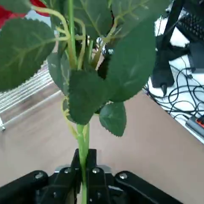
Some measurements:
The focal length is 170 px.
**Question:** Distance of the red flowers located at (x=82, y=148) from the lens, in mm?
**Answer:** 128 mm

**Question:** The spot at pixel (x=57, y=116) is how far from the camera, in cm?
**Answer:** 65.9 cm

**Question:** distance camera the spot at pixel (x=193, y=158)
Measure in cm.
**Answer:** 54.6 cm

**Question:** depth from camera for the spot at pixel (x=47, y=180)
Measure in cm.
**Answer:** 10.4 cm

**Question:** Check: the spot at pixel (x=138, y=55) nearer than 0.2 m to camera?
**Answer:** yes

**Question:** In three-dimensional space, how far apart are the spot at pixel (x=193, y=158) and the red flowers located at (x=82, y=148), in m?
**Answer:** 0.545 m

